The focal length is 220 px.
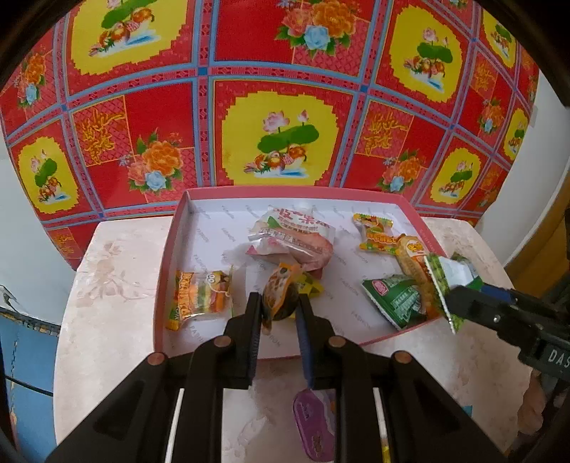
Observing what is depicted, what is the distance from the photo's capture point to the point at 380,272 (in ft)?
0.681

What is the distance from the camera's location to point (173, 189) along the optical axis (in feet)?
0.698

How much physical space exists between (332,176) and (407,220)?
12.2cm

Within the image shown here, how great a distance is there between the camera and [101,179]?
175 millimetres

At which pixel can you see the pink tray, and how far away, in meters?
(167,270), 0.156 meters

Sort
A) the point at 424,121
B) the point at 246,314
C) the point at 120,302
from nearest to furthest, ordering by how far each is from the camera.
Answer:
the point at 246,314, the point at 120,302, the point at 424,121

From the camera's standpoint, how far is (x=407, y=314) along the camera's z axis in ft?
0.493

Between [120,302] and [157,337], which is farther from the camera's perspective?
[120,302]

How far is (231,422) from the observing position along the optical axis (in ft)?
0.350

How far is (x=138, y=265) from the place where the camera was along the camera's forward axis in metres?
0.180

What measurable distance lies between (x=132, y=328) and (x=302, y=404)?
0.140m

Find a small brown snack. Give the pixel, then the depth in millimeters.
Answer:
[279, 293], 100 millimeters

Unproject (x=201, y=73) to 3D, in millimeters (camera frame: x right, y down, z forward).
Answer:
(-62, -140, 132)

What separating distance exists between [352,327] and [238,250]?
0.126 meters

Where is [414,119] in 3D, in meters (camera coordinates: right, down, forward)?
(0.159, -0.142, 0.183)

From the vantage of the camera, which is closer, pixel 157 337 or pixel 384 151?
pixel 157 337

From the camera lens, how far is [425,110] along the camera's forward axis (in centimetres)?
17.3

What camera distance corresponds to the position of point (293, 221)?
0.198 meters

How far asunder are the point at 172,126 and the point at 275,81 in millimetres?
100
